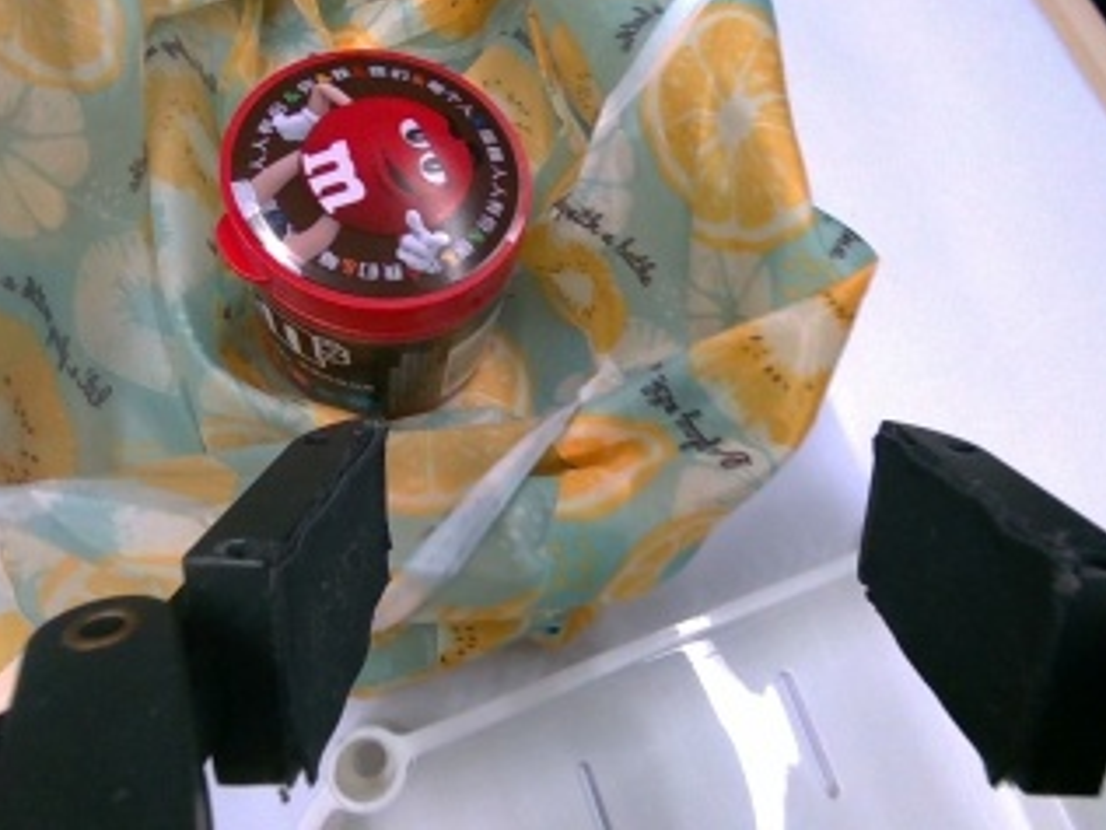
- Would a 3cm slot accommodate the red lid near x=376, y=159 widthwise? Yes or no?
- no
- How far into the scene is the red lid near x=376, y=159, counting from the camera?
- 15.7cm
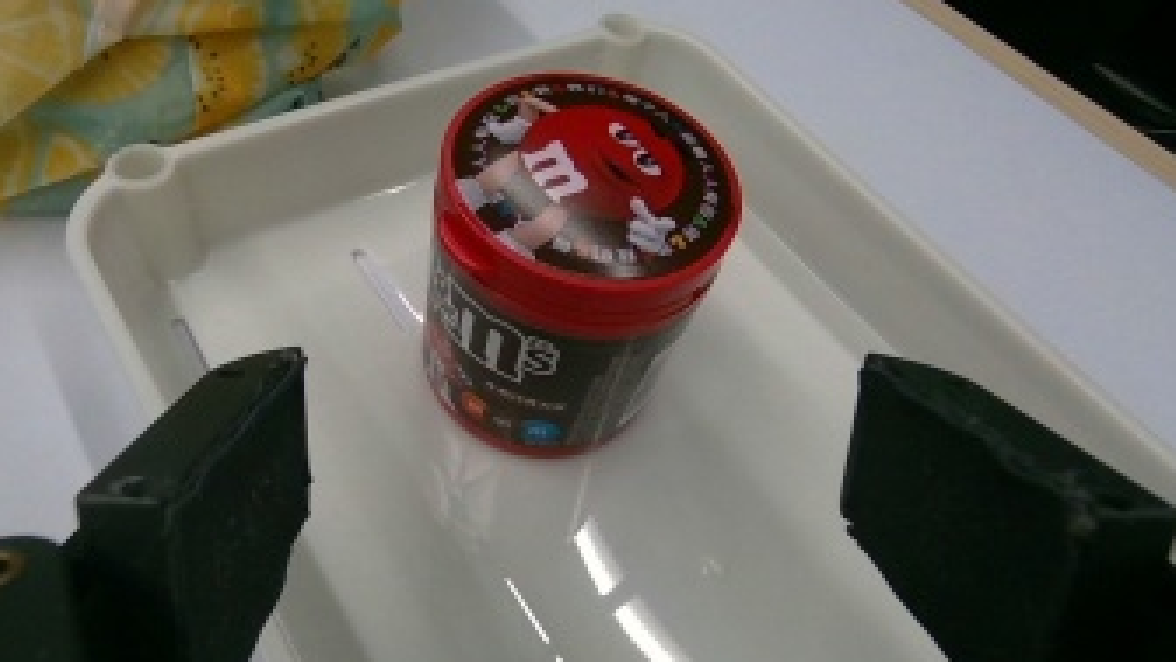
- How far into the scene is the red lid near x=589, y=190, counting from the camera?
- 15.3cm
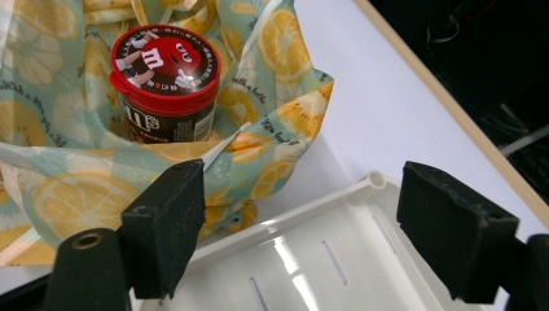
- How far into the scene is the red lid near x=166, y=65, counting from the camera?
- 16.8cm
